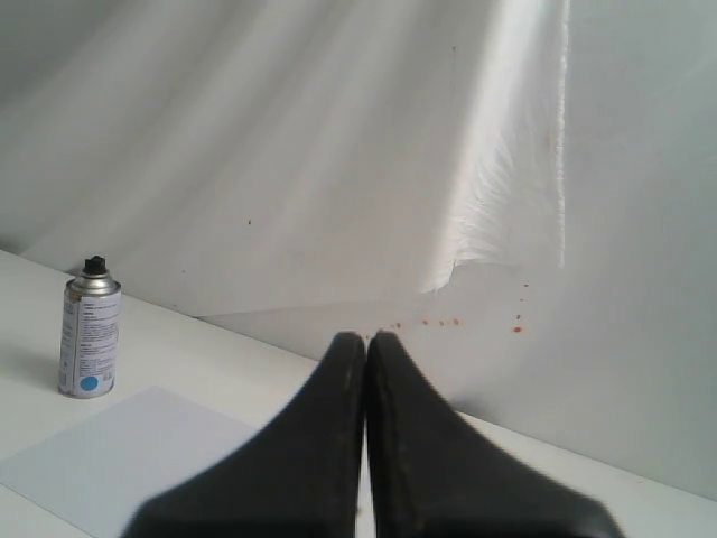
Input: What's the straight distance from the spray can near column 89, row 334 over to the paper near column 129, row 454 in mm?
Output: 148 millimeters
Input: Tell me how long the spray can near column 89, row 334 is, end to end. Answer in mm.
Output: 169 millimeters
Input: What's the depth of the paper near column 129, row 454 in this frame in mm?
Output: 574 millimeters
